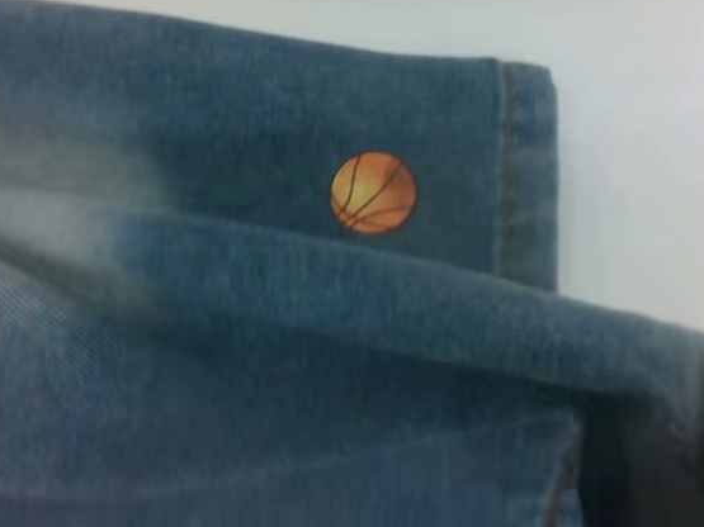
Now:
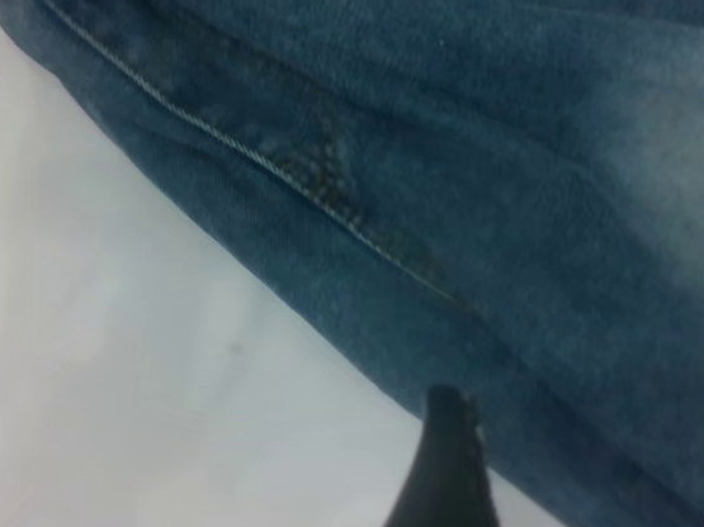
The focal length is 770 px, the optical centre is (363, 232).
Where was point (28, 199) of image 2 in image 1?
out of view
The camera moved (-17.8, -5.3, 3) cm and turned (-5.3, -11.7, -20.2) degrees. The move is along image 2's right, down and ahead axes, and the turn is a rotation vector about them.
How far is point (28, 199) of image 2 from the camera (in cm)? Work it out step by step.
Match in image 1: out of view, so can't triangulate
Depth by eye ~ 30.5 cm
